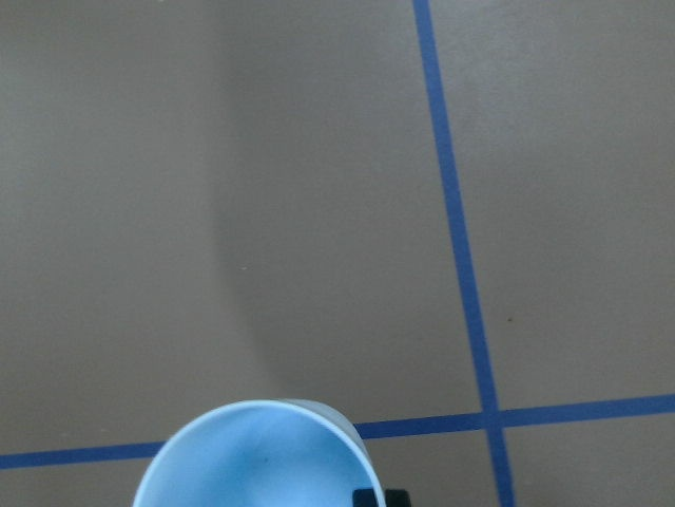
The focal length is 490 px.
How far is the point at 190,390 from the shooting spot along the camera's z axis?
329mm

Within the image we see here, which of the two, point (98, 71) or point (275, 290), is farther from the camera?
point (98, 71)

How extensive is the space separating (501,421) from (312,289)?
139 millimetres

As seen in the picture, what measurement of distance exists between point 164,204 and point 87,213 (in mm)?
62

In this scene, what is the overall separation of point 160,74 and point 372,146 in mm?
165

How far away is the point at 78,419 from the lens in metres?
0.345

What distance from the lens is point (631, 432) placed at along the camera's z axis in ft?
0.896

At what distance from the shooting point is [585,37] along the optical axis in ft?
0.960

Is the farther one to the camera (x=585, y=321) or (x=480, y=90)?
(x=480, y=90)

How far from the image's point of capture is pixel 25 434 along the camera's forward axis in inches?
13.91

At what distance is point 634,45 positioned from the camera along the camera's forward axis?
287 millimetres

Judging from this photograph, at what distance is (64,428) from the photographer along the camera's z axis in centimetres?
34.7

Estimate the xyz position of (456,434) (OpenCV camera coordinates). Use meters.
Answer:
(0.071, 0.110, 0.292)

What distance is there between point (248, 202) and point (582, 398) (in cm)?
23.9

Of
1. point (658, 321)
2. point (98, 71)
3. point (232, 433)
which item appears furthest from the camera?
point (98, 71)

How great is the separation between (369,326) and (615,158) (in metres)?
0.177

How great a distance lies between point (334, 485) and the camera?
0.757ft

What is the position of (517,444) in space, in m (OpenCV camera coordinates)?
(0.105, 0.113, 0.285)

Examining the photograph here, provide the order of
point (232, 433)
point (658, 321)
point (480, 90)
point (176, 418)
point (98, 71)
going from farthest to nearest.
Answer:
point (98, 71)
point (176, 418)
point (480, 90)
point (658, 321)
point (232, 433)

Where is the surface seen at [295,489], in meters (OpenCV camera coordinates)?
(-0.020, 0.112, 0.229)

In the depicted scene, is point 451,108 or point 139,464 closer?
point 451,108

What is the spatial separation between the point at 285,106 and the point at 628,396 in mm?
275

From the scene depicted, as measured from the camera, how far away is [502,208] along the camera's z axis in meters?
0.296
